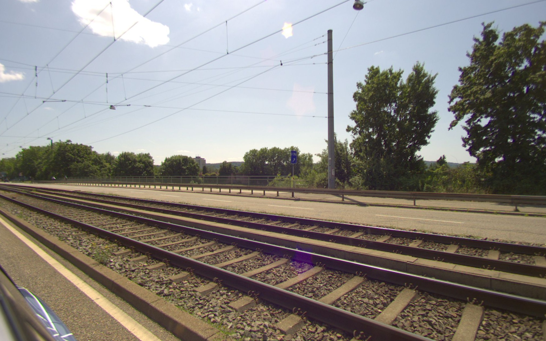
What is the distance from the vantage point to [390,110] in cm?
2252

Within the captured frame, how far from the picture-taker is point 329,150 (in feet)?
90.6

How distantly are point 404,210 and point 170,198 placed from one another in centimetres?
1569

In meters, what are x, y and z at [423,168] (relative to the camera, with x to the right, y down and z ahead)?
(13.20, -0.11, 24.17)

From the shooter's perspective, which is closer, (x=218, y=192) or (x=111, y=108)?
(x=218, y=192)

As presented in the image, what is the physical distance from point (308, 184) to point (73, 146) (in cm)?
7943

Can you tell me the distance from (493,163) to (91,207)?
22.4m

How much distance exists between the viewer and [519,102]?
16.0 m

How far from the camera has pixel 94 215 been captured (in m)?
10.7

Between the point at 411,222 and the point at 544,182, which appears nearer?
the point at 411,222

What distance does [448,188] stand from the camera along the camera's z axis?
17.5 m

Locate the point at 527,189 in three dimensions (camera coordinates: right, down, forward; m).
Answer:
(13.65, 1.04, 14.99)

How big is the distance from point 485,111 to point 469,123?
5.41 feet

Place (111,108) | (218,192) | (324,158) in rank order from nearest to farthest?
(324,158), (218,192), (111,108)

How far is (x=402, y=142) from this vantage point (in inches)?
915

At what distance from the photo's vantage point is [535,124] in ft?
51.2

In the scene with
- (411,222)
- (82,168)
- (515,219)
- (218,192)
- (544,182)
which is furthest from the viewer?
(82,168)

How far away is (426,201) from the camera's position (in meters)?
16.8

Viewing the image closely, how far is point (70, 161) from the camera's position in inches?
3058

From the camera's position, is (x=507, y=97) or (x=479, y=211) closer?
(x=479, y=211)

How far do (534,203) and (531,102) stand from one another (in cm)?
732

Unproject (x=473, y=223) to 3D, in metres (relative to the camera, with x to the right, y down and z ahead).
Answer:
(6.88, 1.78, 9.53)

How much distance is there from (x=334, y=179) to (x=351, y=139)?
6.08 meters
